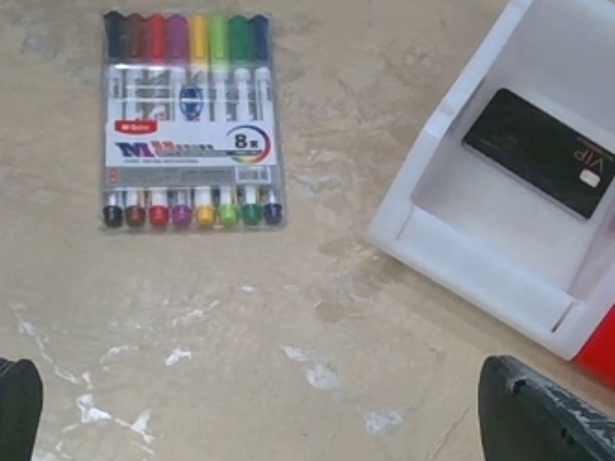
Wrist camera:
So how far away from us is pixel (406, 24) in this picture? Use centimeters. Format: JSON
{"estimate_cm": 52.1}
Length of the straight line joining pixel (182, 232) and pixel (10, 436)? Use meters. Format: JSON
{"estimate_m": 0.300}
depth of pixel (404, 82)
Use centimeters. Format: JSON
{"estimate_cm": 49.8}
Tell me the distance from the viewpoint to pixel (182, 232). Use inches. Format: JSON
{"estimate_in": 16.8}
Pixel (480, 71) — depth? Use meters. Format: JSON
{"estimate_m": 0.407}
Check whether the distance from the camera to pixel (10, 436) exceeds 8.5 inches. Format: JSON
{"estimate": false}
